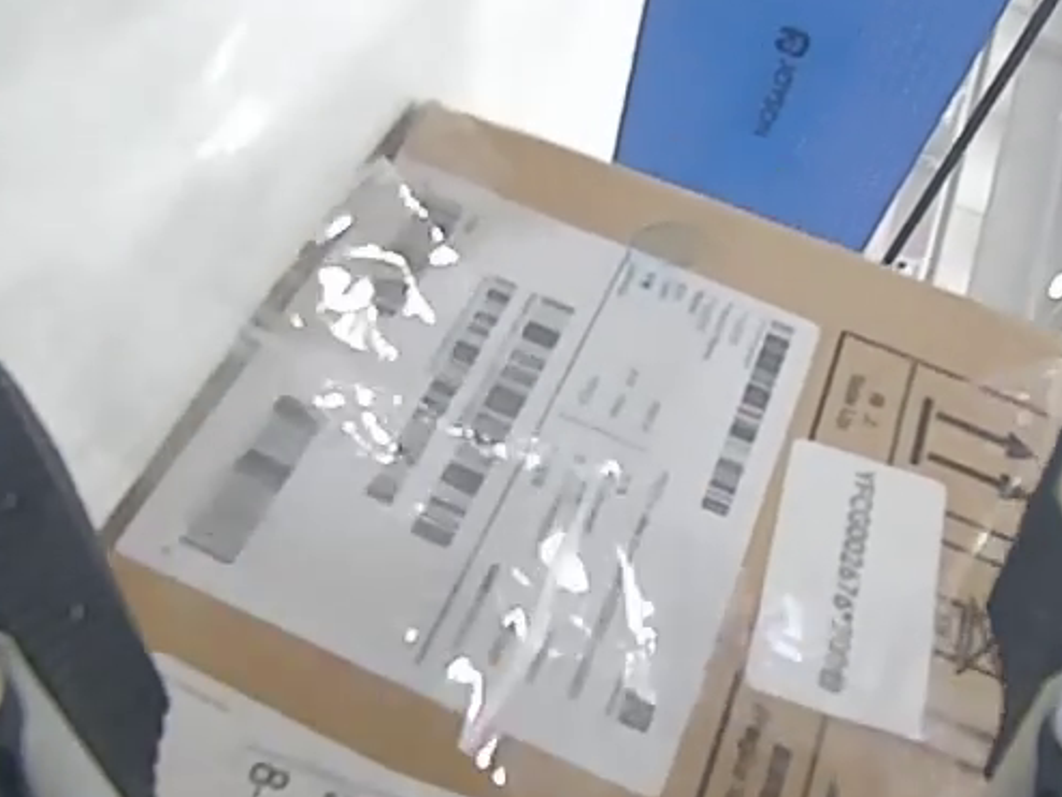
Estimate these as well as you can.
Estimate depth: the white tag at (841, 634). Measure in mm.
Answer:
174 millimetres
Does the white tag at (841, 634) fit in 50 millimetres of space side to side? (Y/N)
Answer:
Y
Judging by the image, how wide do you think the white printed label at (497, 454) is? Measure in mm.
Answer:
97 millimetres
